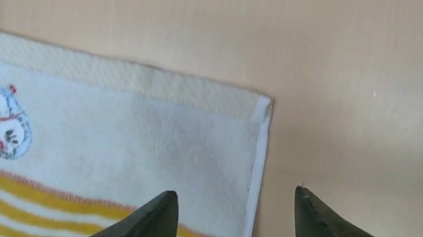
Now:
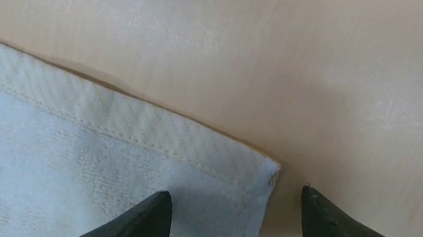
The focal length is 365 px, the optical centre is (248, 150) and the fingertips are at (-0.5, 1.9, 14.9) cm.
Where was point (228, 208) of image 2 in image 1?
[240, 136]
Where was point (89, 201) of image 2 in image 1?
[144, 146]
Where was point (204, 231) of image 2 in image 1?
[226, 157]
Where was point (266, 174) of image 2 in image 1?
[263, 107]
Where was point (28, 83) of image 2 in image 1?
[99, 73]
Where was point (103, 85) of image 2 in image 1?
[146, 66]
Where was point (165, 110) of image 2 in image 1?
[189, 76]
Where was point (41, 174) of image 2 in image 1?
[111, 134]
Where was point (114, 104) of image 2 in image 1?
[154, 77]
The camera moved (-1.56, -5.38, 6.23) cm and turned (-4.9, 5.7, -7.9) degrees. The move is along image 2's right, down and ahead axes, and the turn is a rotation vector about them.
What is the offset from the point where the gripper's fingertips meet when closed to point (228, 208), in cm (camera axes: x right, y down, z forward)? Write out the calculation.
In image 1: (240, 136)
Lens distortion: small
With the camera's turn undone = (240, 136) rotated by (4.9, -5.7, 7.9) degrees = (208, 101)
Disparity in y = 101 - 208 = -107 px
Pixels from centre = 101 - 150 = -49 px
Depth = (focal length · move down - pixels from centre · move ahead) / disparity = (365 · (-5.38) - (-49) · 6.23) / (-107) = (-1963.7 - (-305.27)) / (-107) = -1658.43 / (-107) = 15.5 cm
Right of the camera = (x - centre x) · depth / focal length = (228 - 248) · 15.5 / 365 = -0.8 cm
Down from the camera = (y - centre y) · depth / focal length = (208 - 150) · 15.5 / 365 = 2.5 cm
From the fingertips = (right, down, depth) - fingertips = (-0.8, 2.5, 15.5) - (-0.5, 1.9, 14.9) = (-0.3, 0.6, 0.6) cm
Is that point where the fingertips would close? yes
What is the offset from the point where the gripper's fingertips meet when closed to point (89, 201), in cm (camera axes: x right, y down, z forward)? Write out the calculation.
In image 1: (144, 146)
Lens distortion: small
With the camera's turn undone = (144, 146) rotated by (4.9, -5.7, 7.9) degrees = (107, 97)
Disparity in y = 97 - 201 = -104 px
Pixels from centre = 97 - 150 = -53 px
Depth = (focal length · move down - pixels from centre · move ahead) / disparity = (365 · (-5.38) - (-53) · 6.23) / (-104) = (-1963.7 - (-330.19)) / (-104) = -1633.51 / (-104) = 15.7 cm
Right of the camera = (x - centre x) · depth / focal length = (89 - 248) · 15.7 / 365 = -6.8 cm
Down from the camera = (y - centre y) · depth / focal length = (201 - 150) · 15.7 / 365 = 2.2 cm
From the fingertips = (right, down, depth) - fingertips = (-6.8, 2.2, 15.7) - (-0.5, 1.9, 14.9) = (-6.3, 0.3, 0.8) cm
Is that point where the fingertips would close? no
